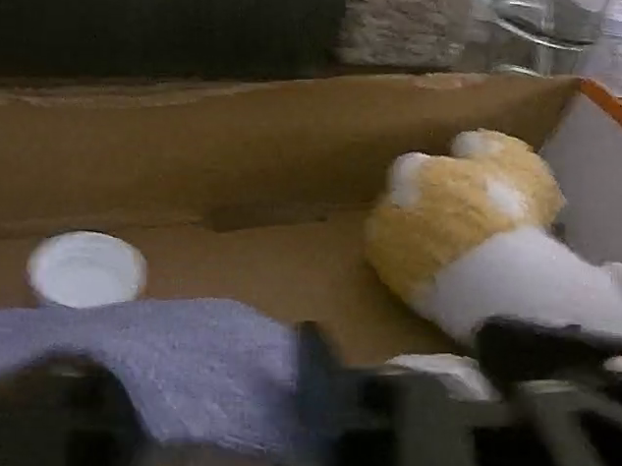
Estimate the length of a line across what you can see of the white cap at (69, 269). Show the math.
True size ≈ 4.5 cm
Edge pixels: (27, 269), (146, 269)
Size in pixels = 146 - 27 = 119 px
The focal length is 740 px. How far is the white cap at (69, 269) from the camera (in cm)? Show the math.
Depth = focal length * true size / size in pixels = 740 * 4.5 / 119 = 28.0 cm
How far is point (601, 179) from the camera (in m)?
0.324
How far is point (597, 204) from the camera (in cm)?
32.5
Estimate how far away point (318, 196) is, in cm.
33.6
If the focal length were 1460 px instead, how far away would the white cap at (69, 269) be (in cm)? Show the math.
Depth = focal length * true size / size in pixels = 1460 * 4.5 / 119 = 55.2 cm
